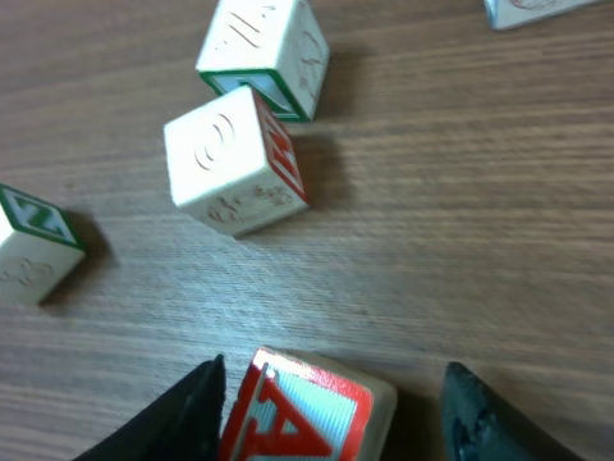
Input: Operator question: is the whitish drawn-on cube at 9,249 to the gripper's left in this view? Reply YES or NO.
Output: YES
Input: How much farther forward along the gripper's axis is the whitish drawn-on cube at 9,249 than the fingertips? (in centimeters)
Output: 5.2 cm
